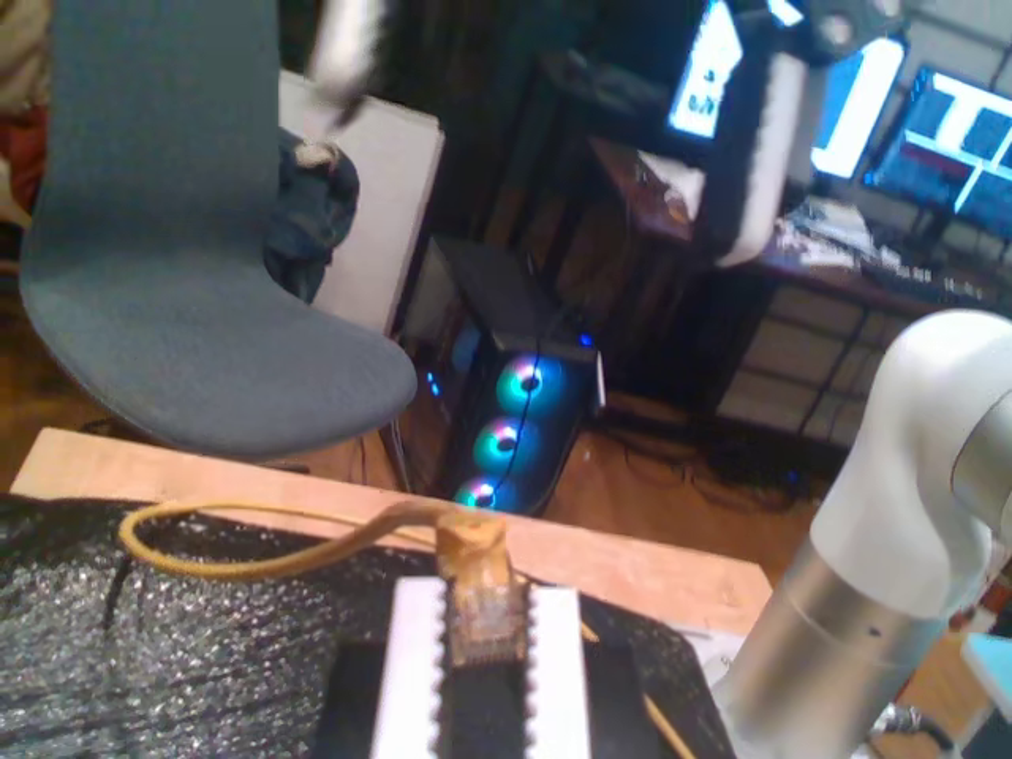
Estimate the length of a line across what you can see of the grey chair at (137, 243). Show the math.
Physical size ≈ 39.7 cm
Endpoints: (21, 288), (277, 191)
Size in the image = √((277 - 21)² + (288 - 191)²) = 274 px
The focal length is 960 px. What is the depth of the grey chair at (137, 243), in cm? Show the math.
Depth = focal length × physical size / size in the image = 960 × 39.7 / 274 = 139.1 cm
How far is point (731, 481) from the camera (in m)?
2.830
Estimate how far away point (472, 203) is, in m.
2.429
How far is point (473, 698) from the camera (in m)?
0.534
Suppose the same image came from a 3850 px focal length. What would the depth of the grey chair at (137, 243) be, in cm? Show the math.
Depth = focal length × physical size / size in the image = 3850 × 39.7 / 274 = 557.8 cm
